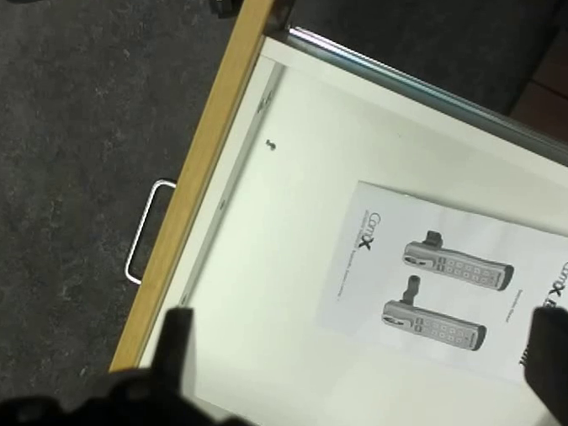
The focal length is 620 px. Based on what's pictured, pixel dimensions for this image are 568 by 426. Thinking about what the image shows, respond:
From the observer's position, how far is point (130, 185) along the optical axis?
4.518 feet

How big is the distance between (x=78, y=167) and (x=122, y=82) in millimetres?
226

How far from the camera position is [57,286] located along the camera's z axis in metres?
1.484

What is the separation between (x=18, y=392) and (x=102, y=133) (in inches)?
30.71

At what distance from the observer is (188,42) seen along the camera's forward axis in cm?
126.5

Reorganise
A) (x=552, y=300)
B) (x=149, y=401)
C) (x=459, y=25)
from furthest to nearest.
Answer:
(x=459, y=25)
(x=552, y=300)
(x=149, y=401)

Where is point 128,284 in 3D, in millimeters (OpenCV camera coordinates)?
(-376, 171, 1458)

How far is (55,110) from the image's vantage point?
1.339m

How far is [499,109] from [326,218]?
832 millimetres

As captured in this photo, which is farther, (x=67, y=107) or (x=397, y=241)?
(x=67, y=107)

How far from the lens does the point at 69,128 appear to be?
4.425 feet

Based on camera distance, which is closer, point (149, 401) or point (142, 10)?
point (149, 401)

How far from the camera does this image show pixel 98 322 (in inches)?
59.17

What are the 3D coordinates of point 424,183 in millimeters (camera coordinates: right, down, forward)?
(110, -23, 498)

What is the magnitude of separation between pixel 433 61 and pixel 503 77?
0.437 ft

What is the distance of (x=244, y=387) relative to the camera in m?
0.594

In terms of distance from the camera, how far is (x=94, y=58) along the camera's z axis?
4.246 ft

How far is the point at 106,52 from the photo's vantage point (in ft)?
4.224

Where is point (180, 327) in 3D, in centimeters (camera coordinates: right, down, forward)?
(-2.4, 2.7, 14.1)

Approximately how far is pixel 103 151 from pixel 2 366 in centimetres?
69.1

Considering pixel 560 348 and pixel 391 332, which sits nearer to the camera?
pixel 560 348

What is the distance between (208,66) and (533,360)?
118.7 cm

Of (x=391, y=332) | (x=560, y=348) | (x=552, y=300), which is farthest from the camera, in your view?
(x=391, y=332)
